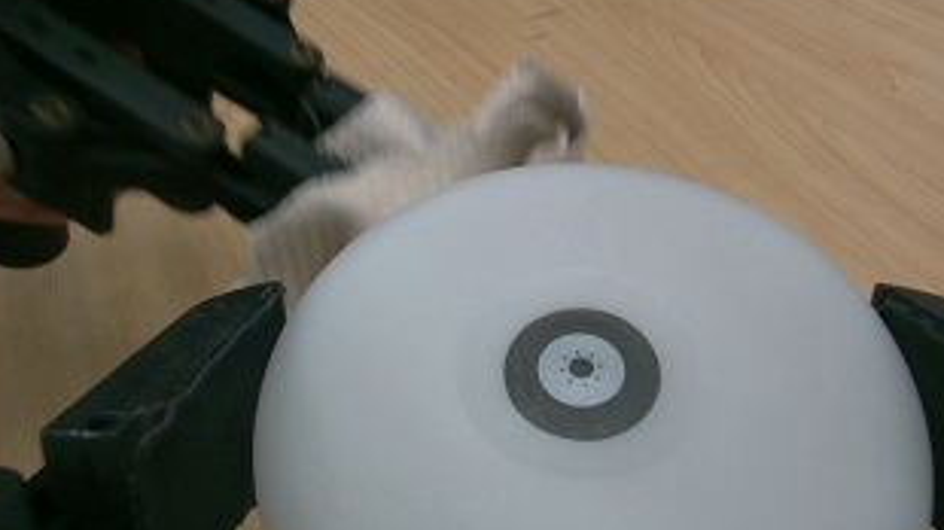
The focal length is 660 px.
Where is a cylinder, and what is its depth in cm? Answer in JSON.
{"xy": [589, 409], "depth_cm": 7.0}
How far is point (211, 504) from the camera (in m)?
0.070
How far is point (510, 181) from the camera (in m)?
0.090
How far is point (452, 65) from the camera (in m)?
0.357
